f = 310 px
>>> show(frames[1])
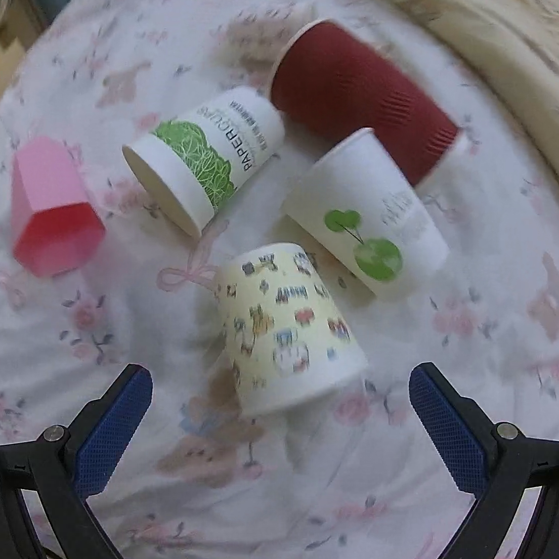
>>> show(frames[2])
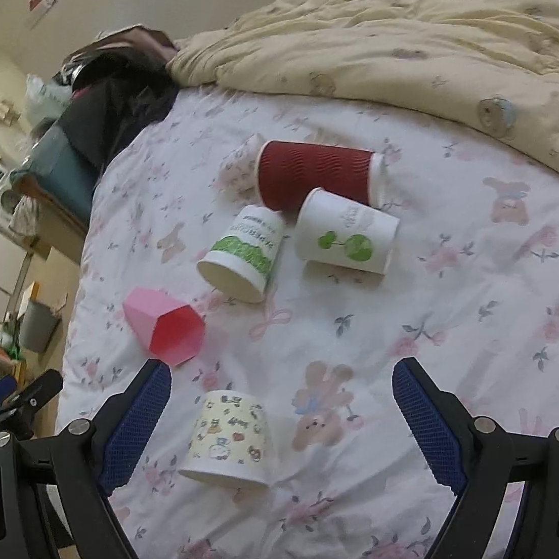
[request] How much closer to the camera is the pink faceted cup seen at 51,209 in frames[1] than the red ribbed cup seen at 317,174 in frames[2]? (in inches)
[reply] 6
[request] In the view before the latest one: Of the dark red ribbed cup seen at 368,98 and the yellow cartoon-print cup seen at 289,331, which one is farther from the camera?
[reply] dark red ribbed cup
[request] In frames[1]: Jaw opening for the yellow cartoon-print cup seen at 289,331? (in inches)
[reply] 2
